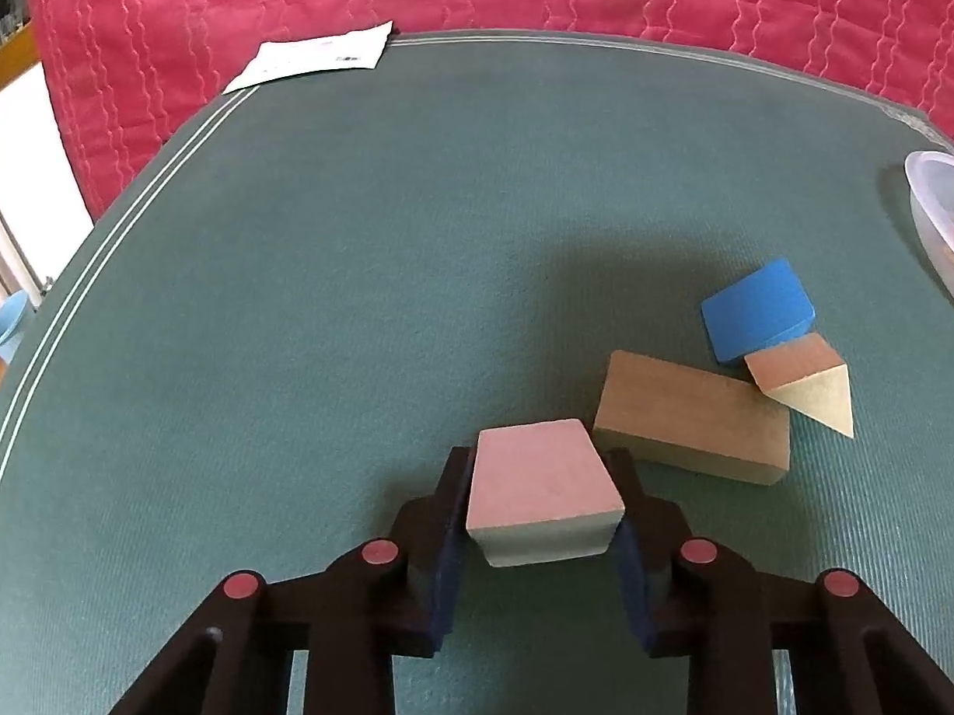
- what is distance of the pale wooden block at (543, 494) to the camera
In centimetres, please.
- About 9.7 centimetres
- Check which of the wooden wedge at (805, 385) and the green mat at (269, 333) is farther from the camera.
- The green mat
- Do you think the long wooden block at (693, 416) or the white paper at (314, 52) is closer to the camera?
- The long wooden block
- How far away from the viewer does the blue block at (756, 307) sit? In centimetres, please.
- About 15.7 centimetres
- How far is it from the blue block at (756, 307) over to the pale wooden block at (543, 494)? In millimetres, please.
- About 105 millimetres
